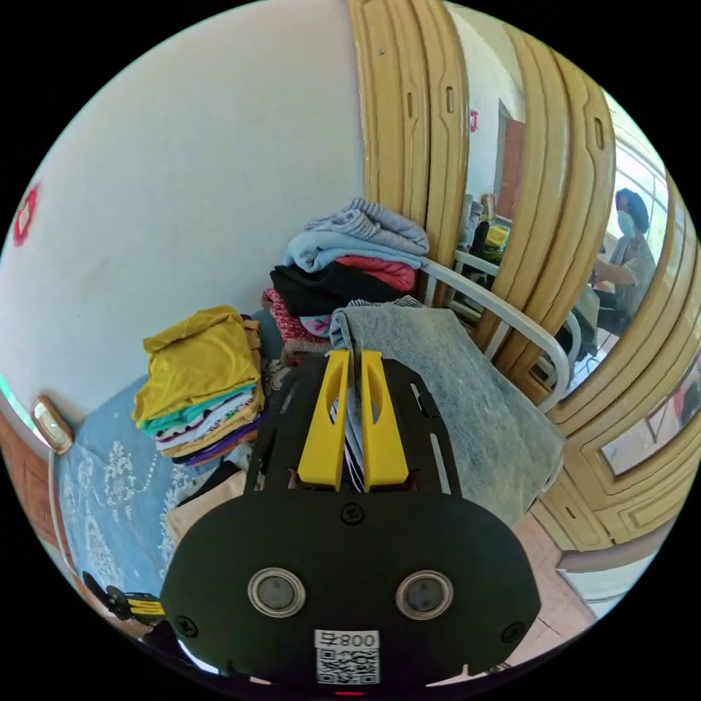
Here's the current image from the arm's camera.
Distance of the point at (420,460) from the lens?
64 mm
Determine whether the point at (313,324) is located at a distance greater than 1000 mm from the camera.
no
Which of the point at (380,464) and the point at (405,526) is at the front, depth-wise?
the point at (405,526)
